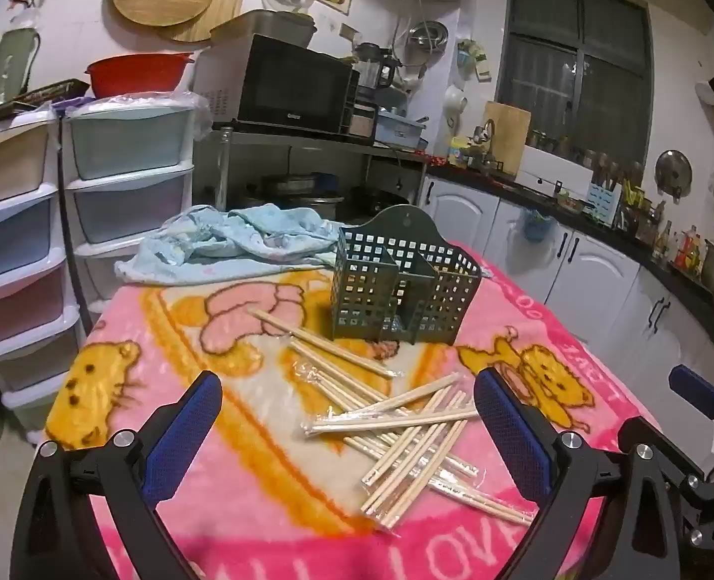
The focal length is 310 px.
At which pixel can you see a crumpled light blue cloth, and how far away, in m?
[224,244], 0.477 m

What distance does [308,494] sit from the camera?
197 mm

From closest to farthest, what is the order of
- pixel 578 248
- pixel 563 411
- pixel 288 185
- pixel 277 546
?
1. pixel 277 546
2. pixel 563 411
3. pixel 288 185
4. pixel 578 248

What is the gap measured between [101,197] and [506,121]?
2.132 metres

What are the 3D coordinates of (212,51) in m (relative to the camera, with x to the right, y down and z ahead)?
(-0.432, -0.736, 0.660)

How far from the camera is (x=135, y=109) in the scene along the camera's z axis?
0.435 metres

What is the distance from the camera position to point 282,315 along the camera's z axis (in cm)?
39.8

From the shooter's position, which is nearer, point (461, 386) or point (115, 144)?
point (461, 386)

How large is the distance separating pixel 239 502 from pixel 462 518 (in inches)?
6.95

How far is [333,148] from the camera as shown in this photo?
3.145 feet

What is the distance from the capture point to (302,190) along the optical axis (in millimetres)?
1085

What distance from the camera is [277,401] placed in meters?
0.274

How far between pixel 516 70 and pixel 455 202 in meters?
1.325

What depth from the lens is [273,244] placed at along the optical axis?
21.64 inches

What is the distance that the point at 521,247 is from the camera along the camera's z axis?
1380mm

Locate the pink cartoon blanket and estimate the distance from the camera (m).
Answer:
(254, 474), 0.201 m

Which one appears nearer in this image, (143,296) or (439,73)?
(143,296)

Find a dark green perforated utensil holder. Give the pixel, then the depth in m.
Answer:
(404, 289), 0.374 m

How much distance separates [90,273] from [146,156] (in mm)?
326

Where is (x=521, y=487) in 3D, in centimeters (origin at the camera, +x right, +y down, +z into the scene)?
(4.8, 5.6, 6.6)
